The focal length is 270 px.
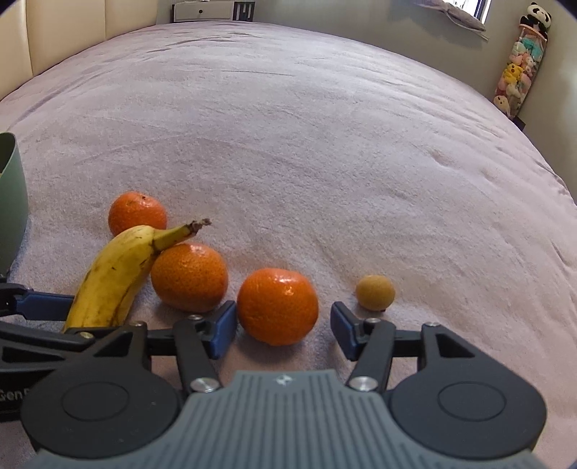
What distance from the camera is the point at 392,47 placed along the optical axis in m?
1.505

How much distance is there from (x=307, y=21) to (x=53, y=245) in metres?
2.135

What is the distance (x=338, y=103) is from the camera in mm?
390

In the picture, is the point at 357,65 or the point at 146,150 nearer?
the point at 146,150

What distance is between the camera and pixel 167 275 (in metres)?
0.142

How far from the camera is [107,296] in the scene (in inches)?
5.16

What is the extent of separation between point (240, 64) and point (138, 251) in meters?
0.519

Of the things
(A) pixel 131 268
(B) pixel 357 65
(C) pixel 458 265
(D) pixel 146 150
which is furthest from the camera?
(B) pixel 357 65

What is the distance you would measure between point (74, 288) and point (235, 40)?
83.9 centimetres

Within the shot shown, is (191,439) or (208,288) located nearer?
(191,439)

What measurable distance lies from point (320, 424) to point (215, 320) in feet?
0.221

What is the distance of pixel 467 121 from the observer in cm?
50.5

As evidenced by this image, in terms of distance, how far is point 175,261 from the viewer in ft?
0.466

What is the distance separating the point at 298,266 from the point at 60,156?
0.322 meters

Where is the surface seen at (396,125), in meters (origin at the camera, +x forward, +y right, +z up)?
(0.373, 0.176, 0.186)

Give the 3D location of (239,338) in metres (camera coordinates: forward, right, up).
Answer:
(0.153, -0.027, -0.057)

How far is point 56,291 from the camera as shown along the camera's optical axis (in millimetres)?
147

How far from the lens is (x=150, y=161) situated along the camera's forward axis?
24.6 cm

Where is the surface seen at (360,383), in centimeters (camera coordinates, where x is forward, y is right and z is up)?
(5.9, 1.9, -3.5)

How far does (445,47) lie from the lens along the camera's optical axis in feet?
4.459

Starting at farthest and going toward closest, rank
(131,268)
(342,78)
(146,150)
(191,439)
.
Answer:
(342,78), (146,150), (131,268), (191,439)

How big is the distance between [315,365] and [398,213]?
0.525 feet

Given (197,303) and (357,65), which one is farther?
(357,65)
